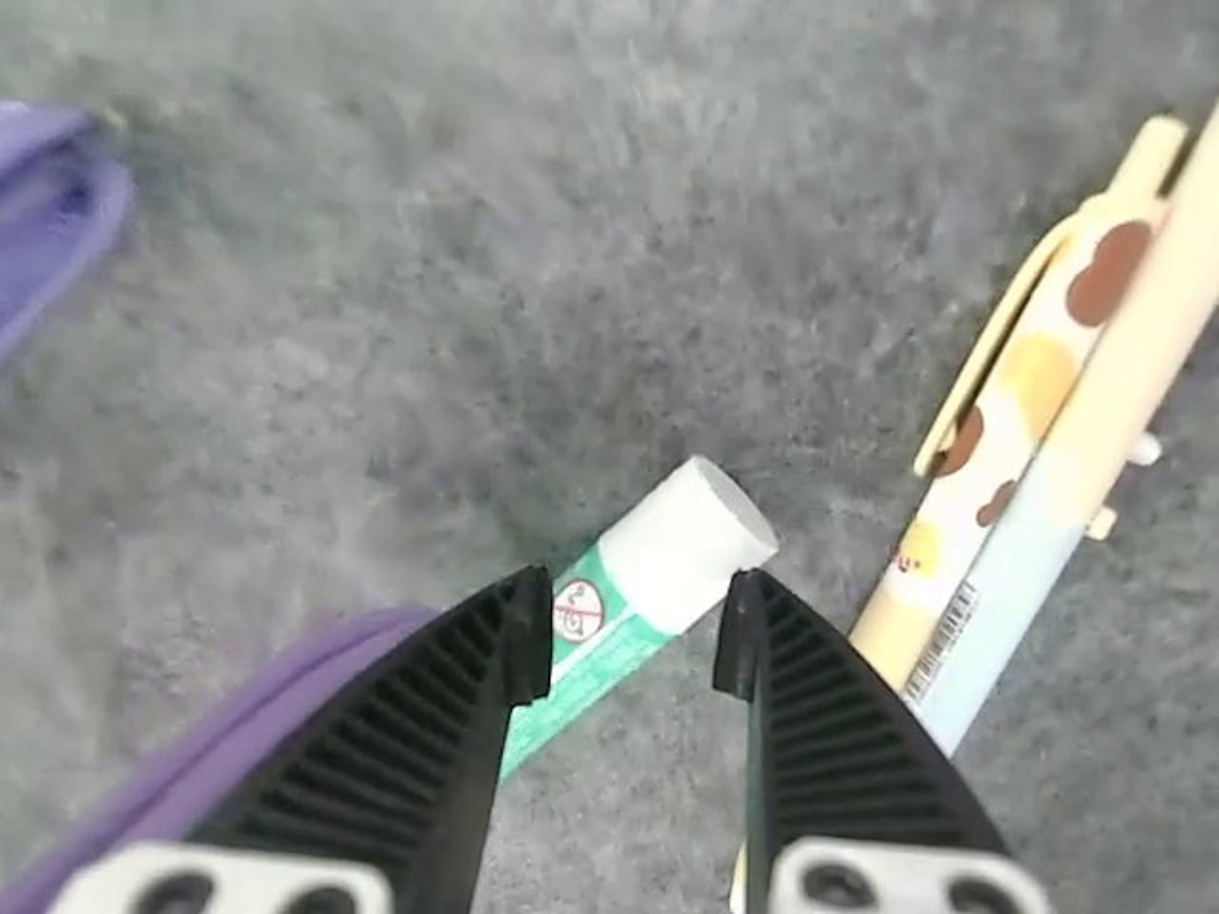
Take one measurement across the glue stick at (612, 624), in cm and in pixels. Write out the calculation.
Real size ≈ 1.9 cm
Edges: (565, 571), (645, 661)
Apparent size = √((645 − 565)² + (661 − 571)²) = 120 px
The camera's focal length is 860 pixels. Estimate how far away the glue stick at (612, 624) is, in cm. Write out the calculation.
Depth = focal length × real size / apparent size = 860 × 1.9 / 120 = 13.6 cm
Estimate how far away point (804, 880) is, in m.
0.073
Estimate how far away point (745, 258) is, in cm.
13.4
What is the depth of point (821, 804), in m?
0.086
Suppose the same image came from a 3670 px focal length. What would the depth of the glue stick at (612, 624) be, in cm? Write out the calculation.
Depth = focal length × real size / apparent size = 3670 × 1.9 / 120 = 58.1 cm
